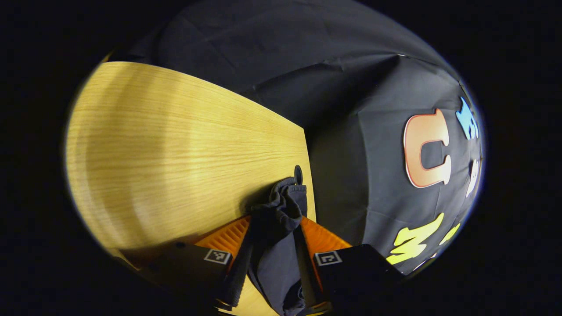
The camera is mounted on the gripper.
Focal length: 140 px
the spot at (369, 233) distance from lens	35.6cm.
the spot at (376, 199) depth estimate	35.3cm.
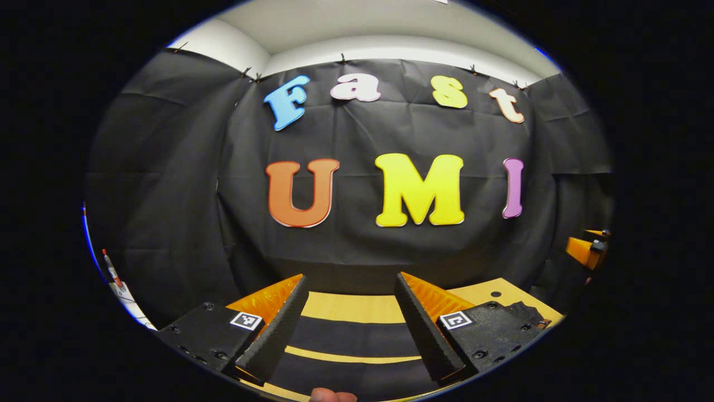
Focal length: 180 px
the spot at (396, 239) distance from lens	60.0cm.
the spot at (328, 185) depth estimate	62.7cm.
